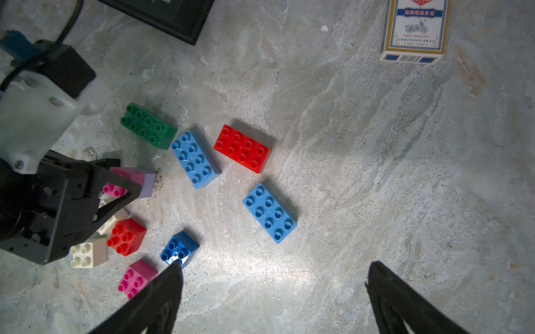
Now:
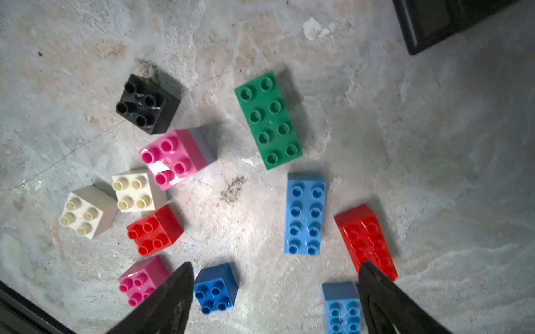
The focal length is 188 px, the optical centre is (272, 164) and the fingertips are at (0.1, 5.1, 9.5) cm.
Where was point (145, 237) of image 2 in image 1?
[120, 241]
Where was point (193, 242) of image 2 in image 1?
[155, 232]
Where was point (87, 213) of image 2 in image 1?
[83, 248]
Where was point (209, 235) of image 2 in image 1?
[161, 220]
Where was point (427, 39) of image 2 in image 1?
[190, 33]
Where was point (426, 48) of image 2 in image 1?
[197, 36]
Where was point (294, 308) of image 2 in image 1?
[243, 232]
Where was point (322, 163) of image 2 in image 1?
[192, 125]
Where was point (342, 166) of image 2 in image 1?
[204, 118]
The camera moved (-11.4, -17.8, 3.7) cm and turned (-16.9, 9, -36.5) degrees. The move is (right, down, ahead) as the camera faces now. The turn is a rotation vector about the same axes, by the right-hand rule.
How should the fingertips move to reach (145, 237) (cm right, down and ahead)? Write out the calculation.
In image 1: (120, 241)
Lens distortion: small
With the camera's turn undone = (120, 241) rotated by (16.9, -9, 36.5) degrees = (63, 62)
Shift in y = 62 - 237 = -175 px
Pixels from centre = 62 - 164 = -102 px
Depth = (focal length · move down - pixels from centre · move ahead) / shift = (188 · (-17.8) - (-102) · 3.7) / (-175) = (-3346.4 - (-377.4)) / (-175) = -2969 / (-175) = 17.0 cm
Right of the camera ≈ -11.5 cm
Down from the camera ≈ 6.2 cm
Offset = (right, down, depth) - fingertips = (-11.5, 6.2, 17.0) - (0.1, 5.1, 9.5) = (-11.6, 1.1, 7.5) cm
Would the fingertips close on that exact spot? no
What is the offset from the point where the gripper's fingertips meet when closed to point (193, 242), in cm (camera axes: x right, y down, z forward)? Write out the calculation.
In image 1: (155, 232)
Lens distortion: small
With the camera's turn undone = (155, 232) rotated by (16.9, -9, 36.5) degrees = (108, 81)
Shift in y = 81 - 242 = -161 px
Pixels from centre = 81 - 164 = -83 px
Depth = (focal length · move down - pixels from centre · move ahead) / shift = (188 · (-17.8) - (-83) · 3.7) / (-161) = (-3346.4 - (-307.1)) / (-161) = -3039.3 / (-161) = 18.9 cm
Right of the camera ≈ -8.0 cm
Down from the camera ≈ 7.3 cm
Offset = (right, down, depth) - fingertips = (-8.0, 7.3, 18.9) - (0.1, 5.1, 9.5) = (-8.1, 2.2, 9.4) cm
Would the fingertips close on that exact spot? no
